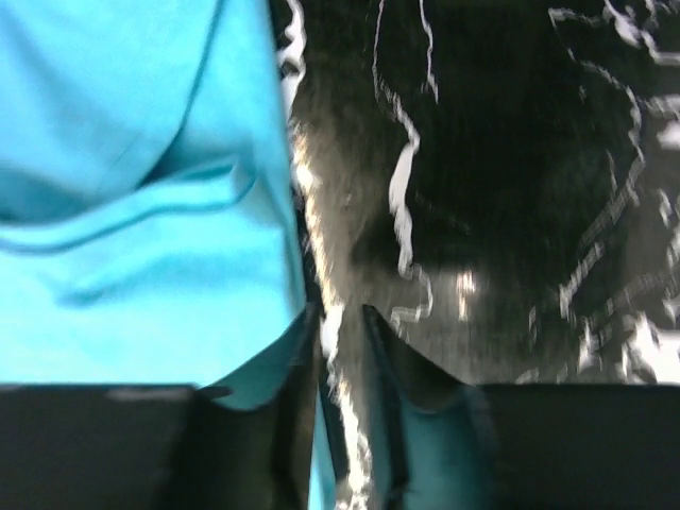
the cloth @ (128, 213) depth ... 5.8 in
the spot at (339, 21) z-depth ... 5.0 in
measured depth of the spot at (19, 167) ... 6.2 in
the spot at (198, 175) depth estimate ... 5.3 in
estimated depth of the spot at (468, 43) ... 4.7 in
lens-to-spot at (180, 243) distance ... 6.1 in
measured depth of the spot at (422, 194) ... 5.7 in
the spot at (402, 70) distance to camera ... 5.0 in
